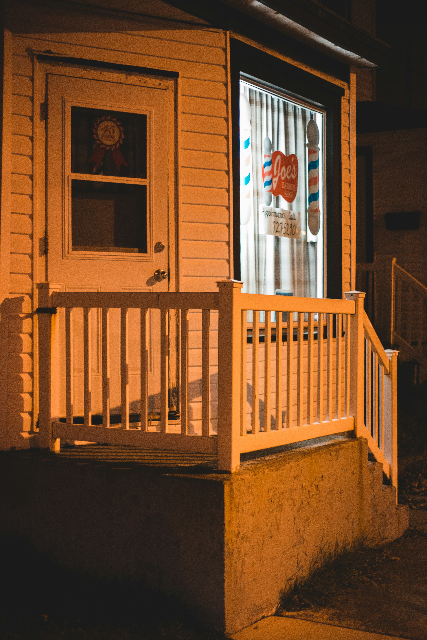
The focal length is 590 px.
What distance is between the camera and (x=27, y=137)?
404 centimetres

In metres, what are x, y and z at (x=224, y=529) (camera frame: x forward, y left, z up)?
(2.97, -0.05, -1.06)

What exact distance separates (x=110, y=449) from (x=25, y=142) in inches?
85.0

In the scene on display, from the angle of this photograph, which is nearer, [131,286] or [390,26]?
[131,286]

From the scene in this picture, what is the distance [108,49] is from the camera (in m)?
4.29

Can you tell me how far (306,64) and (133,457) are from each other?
13.1ft

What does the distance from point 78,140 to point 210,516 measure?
2774 mm

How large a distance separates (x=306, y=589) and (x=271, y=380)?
77.3 inches

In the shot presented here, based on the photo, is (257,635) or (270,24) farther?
(270,24)

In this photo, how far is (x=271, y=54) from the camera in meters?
5.11

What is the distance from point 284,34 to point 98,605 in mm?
4684

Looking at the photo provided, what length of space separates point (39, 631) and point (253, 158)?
3.96m

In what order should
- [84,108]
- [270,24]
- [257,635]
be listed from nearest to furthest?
[257,635]
[84,108]
[270,24]

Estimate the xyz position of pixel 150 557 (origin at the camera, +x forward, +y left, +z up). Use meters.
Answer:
(3.22, 0.34, -1.30)

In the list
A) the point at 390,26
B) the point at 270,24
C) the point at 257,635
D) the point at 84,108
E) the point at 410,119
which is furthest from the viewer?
the point at 390,26

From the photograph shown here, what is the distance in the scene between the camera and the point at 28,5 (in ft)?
13.3

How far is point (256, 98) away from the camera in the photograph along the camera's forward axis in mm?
5227

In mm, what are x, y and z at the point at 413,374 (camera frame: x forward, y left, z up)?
(7125, -2408, -654)

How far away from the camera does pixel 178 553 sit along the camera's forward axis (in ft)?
10.2

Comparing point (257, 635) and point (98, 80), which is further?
point (98, 80)

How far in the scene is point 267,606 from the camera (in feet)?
10.6

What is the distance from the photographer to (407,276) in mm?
7469

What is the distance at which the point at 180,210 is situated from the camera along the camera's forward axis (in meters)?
4.50
